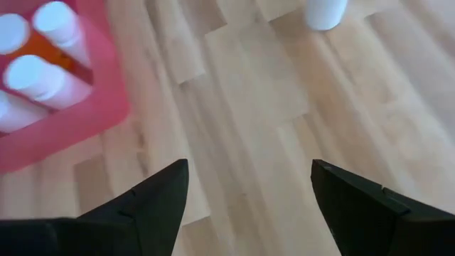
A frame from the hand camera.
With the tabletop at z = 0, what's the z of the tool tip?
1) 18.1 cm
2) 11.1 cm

2

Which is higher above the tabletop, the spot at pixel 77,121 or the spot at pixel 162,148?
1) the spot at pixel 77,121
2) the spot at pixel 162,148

1

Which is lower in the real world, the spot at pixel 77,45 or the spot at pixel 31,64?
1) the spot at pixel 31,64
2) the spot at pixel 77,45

2

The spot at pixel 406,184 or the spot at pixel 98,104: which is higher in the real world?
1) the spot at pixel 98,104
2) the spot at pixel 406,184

1

